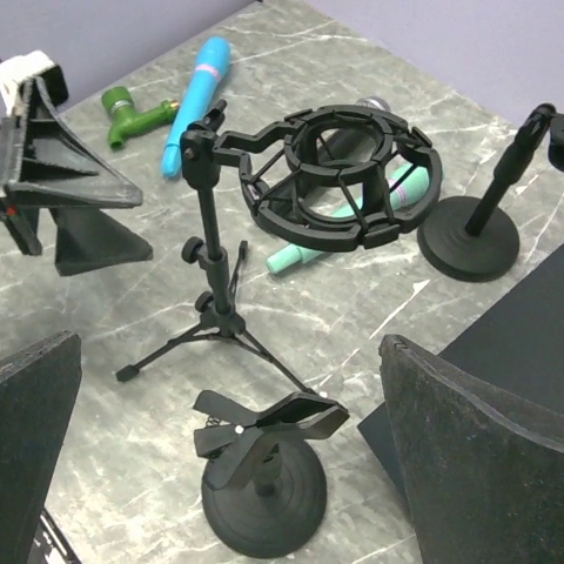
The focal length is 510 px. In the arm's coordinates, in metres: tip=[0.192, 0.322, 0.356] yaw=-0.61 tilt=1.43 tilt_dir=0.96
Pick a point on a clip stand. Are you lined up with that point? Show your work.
Clip stand: pixel (288, 492)
Where the gripper would land, going straight down: (249, 446)
Gap right in the image ≈ 0.023 m
Gap up in the image ≈ 0.011 m, ignoring height (the point only appears below the landing spot because of the viewpoint)
Image right, in the arm's axes = (cos(yaw), sin(yaw)) = (cos(-0.61), sin(-0.61)) = (0.820, -0.573)
Image up, in the arm's axes = (-sin(yaw), cos(yaw)) = (0.573, 0.820)
Move = gap right × image right + gap up × image up = 0.023 × (0.820, -0.573) + 0.011 × (0.573, 0.820) = (0.025, -0.004) m
New position = tip + move = (0.192, 0.322) + (0.025, -0.004) = (0.217, 0.318) m
Length of the move = √(0.025² + (-0.004)²) = 0.025 m
Lined up (within 0.02 m)? 0.025 ≥ 0.02, so no
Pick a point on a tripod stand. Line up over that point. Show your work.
Tripod stand: pixel (219, 326)
Where the gripper would land, going straight down: (249, 446)
Gap right in the image ≈ -0.036 m
Gap up in the image ≈ 0.155 m
Image right, in the arm's axes = (cos(yaw), sin(yaw)) = (cos(-0.61), sin(-0.61)) = (0.820, -0.573)
Image up, in the arm's axes = (-sin(yaw), cos(yaw)) = (0.573, 0.820)
Move = gap right × image right + gap up × image up = -0.036 × (0.820, -0.573) + 0.155 × (0.573, 0.820) = (0.059, 0.148) m
New position = tip + move = (0.192, 0.322) + (0.059, 0.148) = (0.251, 0.470) m
Length of the move = √(0.059² + 0.148²) = 0.159 m
Lined up to begin with (within 0.02 m)? 0.159 ≥ 0.02, so no
